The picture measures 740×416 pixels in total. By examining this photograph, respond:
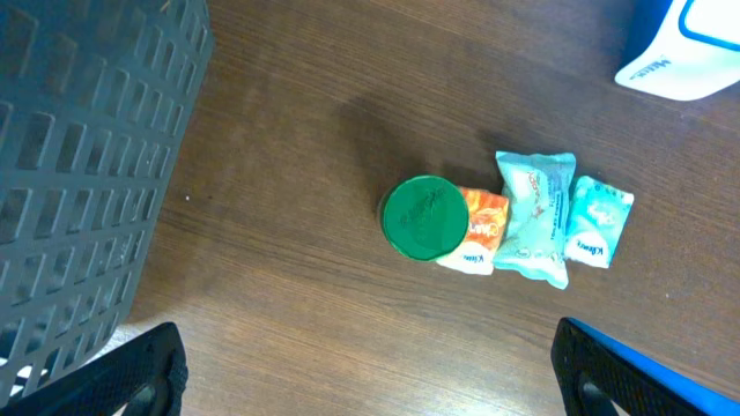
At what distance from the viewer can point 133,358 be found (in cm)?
7.8

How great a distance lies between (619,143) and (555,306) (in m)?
0.176

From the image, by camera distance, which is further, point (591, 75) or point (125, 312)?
point (591, 75)

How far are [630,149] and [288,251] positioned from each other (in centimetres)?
35.6

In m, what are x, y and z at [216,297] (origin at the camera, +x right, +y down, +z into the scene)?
(-0.149, 0.085, 0.361)

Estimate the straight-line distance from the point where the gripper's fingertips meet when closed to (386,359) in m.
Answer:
0.297

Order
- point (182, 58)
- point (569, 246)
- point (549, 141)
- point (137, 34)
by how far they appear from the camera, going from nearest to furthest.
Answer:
1. point (137, 34)
2. point (182, 58)
3. point (569, 246)
4. point (549, 141)

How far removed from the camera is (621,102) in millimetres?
374

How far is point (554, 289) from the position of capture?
374mm

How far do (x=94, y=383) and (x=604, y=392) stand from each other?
9.8cm

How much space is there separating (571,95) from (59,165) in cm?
41.4

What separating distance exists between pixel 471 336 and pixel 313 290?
0.531 feet

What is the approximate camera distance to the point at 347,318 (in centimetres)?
36.6

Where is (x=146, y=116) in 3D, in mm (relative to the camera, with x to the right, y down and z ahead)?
(-161, -66, 266)

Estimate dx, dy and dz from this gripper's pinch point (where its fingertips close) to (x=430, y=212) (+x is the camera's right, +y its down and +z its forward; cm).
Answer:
(4.6, -3.1, 19.0)

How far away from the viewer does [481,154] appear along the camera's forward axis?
370 millimetres

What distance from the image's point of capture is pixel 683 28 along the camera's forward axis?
0.306 m

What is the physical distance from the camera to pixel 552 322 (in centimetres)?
37.4

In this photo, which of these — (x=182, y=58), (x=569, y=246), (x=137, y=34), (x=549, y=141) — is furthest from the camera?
(x=549, y=141)

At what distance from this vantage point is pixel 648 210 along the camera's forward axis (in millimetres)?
377

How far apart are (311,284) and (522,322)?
0.212 m

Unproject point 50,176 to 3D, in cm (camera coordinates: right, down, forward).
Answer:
(-16.2, -1.7, 18.7)

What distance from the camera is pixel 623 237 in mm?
376

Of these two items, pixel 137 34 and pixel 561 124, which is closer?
pixel 137 34

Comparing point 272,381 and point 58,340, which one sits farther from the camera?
point 272,381

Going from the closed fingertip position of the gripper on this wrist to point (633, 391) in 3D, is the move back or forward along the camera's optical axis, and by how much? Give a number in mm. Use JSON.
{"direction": "back", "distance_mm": 29}

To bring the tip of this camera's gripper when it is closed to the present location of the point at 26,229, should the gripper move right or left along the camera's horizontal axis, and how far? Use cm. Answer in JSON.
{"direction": "left", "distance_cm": 16.8}
